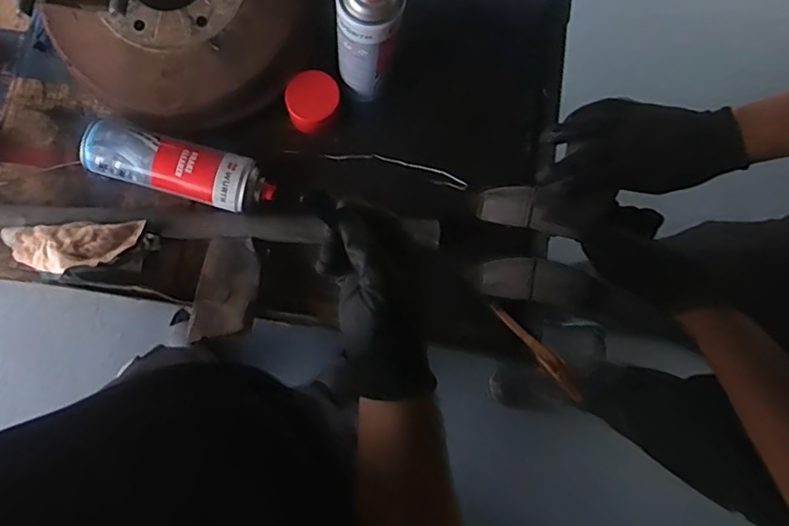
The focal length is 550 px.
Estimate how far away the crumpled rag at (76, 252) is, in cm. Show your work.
Endpoints: (4, 245), (152, 237)
Real span ≈ 15.9 cm
Span in the image = √((152 − 4)² + (245 − 237)²) = 148 px
Distance from the camera = focal length × real span ÷ span in the image = 550 × 15.9 ÷ 148 = 59.1 cm
